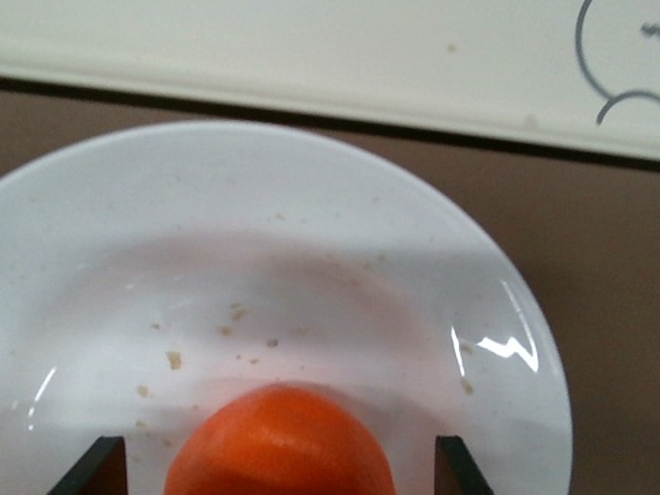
How far into the scene is the spot at pixel column 487, row 472, counting from the camera? 193 mm
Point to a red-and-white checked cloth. Not found
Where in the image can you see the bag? No bag in view
What is the distance between the camera and the orange at pixel column 278, row 482? 142 mm
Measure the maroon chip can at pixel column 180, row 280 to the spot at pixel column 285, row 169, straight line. Maroon chip can not found
